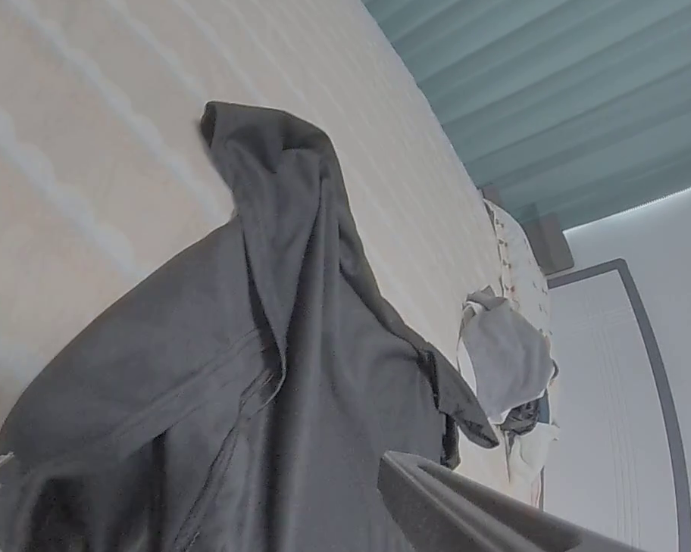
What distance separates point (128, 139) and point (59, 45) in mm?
74

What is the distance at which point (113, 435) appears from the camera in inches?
5.46

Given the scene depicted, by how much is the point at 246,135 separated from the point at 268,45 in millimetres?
212

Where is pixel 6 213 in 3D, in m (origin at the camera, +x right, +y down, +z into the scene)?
(-0.142, -0.028, 0.125)

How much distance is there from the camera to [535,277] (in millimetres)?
1372

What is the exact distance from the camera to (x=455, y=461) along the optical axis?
0.461 metres

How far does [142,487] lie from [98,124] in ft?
0.635

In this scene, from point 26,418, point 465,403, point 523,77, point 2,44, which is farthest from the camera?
point 523,77

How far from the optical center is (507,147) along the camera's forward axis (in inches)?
66.98

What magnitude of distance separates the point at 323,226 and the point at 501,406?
1.584 ft

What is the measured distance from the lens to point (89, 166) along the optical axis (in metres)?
0.169

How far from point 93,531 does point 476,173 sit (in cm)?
191.4

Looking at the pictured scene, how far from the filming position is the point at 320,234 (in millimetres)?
316

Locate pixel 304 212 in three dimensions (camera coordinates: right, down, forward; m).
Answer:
(-0.030, -0.049, 0.307)

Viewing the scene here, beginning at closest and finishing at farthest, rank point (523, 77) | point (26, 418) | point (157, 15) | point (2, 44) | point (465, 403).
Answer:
point (26, 418) < point (2, 44) < point (157, 15) < point (465, 403) < point (523, 77)

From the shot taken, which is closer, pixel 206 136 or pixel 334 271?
pixel 206 136

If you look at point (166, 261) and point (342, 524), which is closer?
point (166, 261)

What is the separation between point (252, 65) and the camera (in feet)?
1.142

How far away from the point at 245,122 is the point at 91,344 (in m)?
0.174

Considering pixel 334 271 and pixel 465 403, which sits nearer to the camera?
pixel 334 271

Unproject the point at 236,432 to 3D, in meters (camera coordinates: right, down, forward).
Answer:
(-0.057, 0.089, 0.207)

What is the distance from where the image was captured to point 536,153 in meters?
1.699

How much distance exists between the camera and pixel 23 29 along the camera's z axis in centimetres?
14.6
